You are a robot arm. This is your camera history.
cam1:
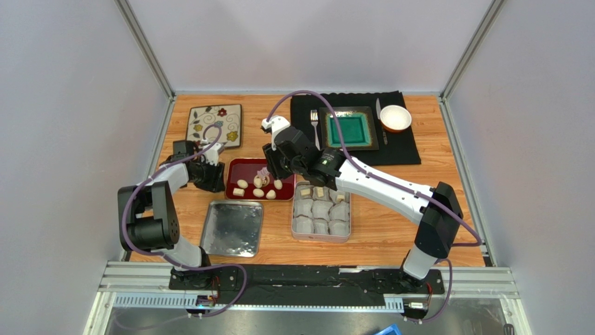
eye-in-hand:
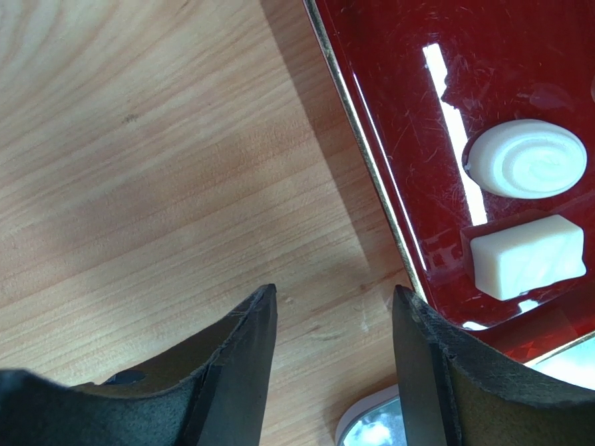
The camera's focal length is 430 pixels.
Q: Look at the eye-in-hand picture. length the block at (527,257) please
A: 38mm
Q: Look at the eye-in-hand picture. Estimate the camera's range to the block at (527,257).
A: 146mm
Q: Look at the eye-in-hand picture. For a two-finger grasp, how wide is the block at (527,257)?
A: 23mm
